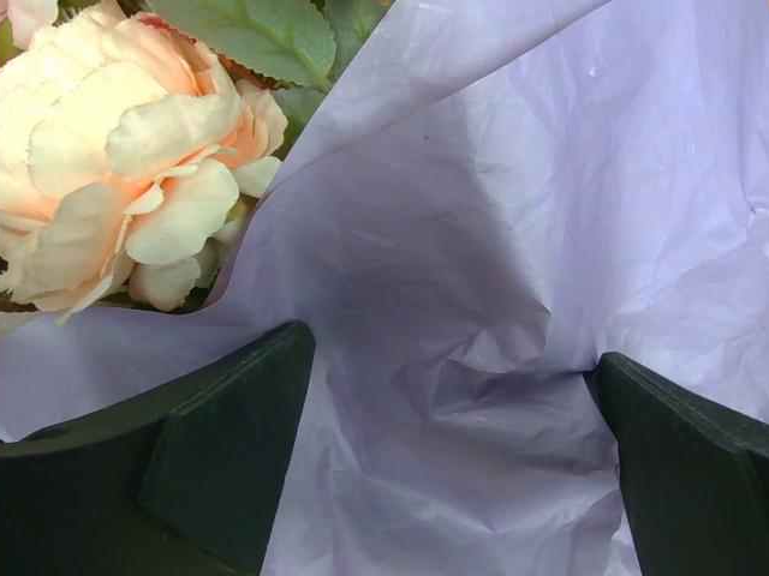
Q1. Which answer, right or left, is the mistaken side of the gripper where the peach bloom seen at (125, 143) sits in the camera view?
A1. Right

Q2. In a left-right flipped copy of this image, is the peach bloom to the left or right of the gripper?
A2. Right

